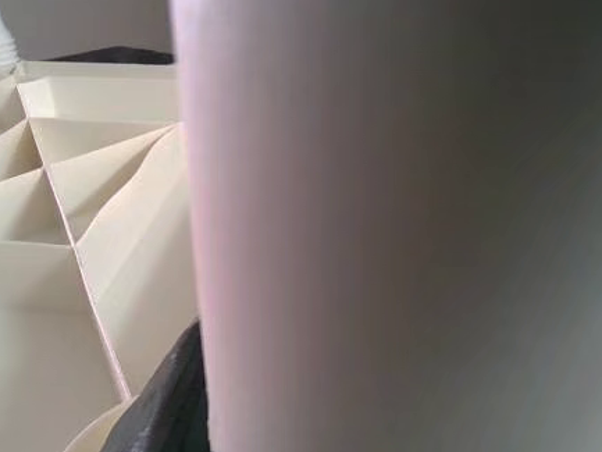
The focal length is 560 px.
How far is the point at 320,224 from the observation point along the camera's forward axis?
0.165 feet

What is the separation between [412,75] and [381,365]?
0.087 feet

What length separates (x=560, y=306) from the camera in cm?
4.8

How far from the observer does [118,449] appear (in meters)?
0.060

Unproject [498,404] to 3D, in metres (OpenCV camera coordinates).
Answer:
(0.019, 0.017, 0.053)

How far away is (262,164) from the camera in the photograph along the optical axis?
5.2 cm

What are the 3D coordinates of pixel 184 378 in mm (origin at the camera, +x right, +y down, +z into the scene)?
(-14, 18, 67)

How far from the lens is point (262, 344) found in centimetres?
5.8

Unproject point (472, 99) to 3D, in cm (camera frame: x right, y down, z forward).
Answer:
(1.3, -1.0, 4.3)

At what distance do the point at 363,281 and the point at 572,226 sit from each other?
18 mm

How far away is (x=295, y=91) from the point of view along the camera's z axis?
4.7cm

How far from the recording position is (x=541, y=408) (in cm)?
5.2

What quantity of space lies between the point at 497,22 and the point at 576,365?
0.031 meters

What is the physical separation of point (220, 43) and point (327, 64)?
11 millimetres

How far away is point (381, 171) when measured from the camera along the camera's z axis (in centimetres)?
4.7

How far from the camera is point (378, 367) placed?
53mm

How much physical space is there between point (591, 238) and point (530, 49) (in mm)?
16
